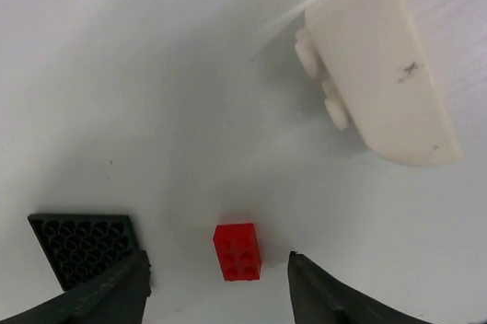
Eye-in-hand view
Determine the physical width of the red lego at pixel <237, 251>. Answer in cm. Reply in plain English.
1.8 centimetres, roughly.
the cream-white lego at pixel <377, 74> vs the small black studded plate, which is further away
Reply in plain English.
Probably the small black studded plate.
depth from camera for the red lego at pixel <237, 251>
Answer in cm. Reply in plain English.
Approximately 14.9 centimetres.
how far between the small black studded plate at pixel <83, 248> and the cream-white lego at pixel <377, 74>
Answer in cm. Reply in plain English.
That's roughly 14.3 centimetres.
